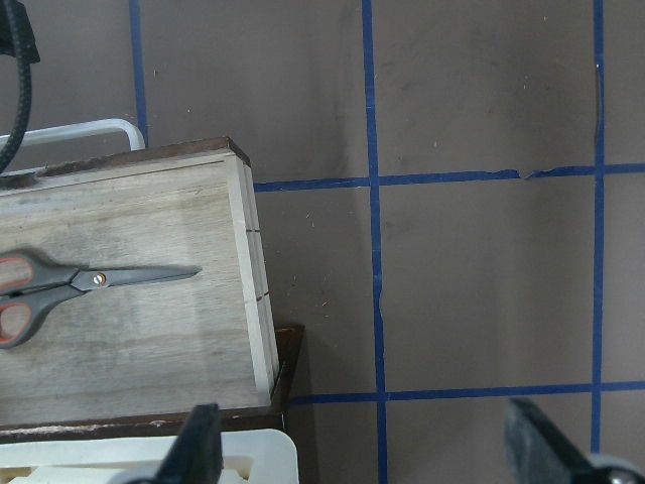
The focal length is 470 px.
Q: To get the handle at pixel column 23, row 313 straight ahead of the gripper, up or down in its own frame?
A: You'd move down.
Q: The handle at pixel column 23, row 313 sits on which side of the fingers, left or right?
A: That's left.
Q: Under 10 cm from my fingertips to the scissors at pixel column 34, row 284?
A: no
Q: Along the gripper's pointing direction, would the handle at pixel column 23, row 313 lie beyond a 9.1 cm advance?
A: yes
